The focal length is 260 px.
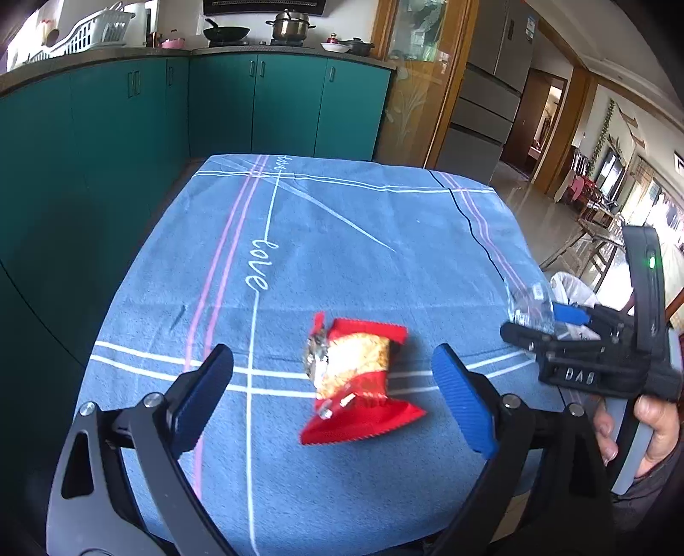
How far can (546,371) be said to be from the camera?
114mm

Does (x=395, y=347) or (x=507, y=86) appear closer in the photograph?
(x=395, y=347)

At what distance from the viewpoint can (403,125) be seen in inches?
52.75

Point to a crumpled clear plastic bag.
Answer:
(528, 306)

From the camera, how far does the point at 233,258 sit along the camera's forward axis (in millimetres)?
239

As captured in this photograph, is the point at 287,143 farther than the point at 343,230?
Yes

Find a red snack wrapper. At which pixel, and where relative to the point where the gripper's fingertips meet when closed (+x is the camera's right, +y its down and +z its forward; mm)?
(354,377), offset (14, 24, 13)

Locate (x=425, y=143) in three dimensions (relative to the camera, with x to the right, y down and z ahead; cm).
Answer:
(48.6, -68.0, 117.7)

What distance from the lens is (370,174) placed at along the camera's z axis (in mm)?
435

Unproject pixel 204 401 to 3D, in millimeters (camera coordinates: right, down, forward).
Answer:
(-45, 45, 79)

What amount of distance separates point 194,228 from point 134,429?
253 mm

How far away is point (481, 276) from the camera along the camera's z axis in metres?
0.28

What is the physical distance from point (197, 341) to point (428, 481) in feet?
0.61

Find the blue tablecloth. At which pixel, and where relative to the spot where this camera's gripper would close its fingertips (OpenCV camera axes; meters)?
[342, 239], offset (0.012, -0.074, 0.155)

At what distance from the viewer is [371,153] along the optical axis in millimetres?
1744

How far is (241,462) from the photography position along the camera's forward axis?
0.12 metres

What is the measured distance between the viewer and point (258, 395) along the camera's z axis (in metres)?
0.15

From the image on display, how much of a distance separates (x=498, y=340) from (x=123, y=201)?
1.08 m

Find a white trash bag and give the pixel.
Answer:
[573, 286]

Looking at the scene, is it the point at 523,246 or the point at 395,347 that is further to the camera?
the point at 523,246

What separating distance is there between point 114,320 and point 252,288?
129mm
